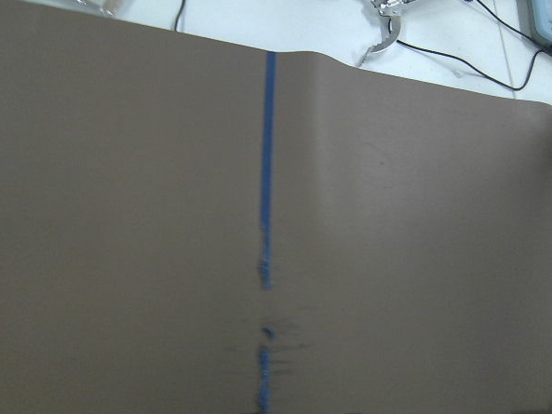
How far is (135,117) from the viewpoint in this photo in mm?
407

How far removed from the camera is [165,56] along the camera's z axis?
440 mm

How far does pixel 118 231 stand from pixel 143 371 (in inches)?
4.55

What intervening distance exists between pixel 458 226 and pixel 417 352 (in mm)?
138

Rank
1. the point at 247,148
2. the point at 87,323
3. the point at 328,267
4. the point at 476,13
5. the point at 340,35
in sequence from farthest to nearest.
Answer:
the point at 476,13 → the point at 340,35 → the point at 247,148 → the point at 328,267 → the point at 87,323

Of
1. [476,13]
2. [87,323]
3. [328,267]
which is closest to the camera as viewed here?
[87,323]

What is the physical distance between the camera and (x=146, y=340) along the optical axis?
0.339 meters

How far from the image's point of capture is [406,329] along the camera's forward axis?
0.390m

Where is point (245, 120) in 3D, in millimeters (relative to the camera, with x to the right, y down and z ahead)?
(-31, -87, 433)

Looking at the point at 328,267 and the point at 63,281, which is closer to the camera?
the point at 63,281

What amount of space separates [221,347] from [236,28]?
0.439 m

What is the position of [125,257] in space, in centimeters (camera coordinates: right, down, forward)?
(-12.5, 4.2, 35.9)

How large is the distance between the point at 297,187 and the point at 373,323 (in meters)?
0.143

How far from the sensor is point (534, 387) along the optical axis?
1.300 feet

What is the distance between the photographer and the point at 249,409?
0.337 m

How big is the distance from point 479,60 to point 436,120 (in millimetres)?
287

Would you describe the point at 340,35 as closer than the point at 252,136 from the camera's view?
No

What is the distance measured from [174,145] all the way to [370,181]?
0.646 ft

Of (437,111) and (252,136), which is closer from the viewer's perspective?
(252,136)

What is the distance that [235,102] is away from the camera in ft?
1.437

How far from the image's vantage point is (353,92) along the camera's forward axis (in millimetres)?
476

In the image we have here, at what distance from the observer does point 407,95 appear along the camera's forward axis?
492 mm

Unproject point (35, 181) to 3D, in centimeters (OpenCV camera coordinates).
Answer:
(-20.3, -2.1, 36.4)
